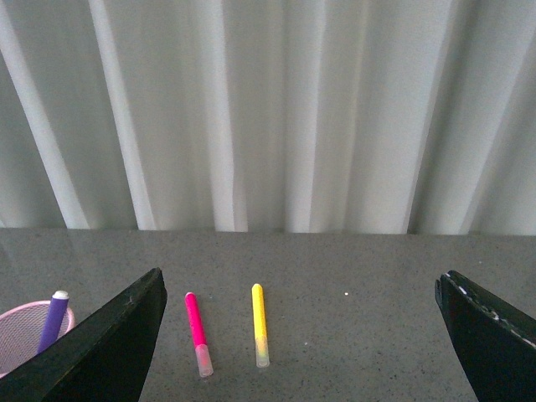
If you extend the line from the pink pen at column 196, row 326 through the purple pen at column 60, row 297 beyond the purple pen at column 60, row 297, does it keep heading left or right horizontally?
Left.

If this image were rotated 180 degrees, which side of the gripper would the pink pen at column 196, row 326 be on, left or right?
Right.

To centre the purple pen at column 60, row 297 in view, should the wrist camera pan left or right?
Left.

